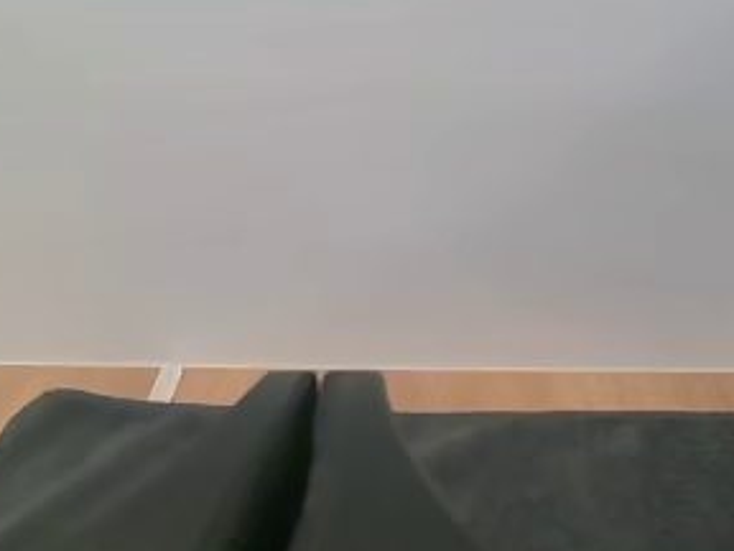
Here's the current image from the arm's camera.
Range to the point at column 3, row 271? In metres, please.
0.526
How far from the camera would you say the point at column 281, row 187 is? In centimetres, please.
49.1
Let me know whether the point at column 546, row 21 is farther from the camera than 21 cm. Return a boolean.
true
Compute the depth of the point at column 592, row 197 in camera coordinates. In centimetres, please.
48.0
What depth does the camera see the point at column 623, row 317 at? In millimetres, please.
511
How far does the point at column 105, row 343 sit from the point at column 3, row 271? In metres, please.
0.064
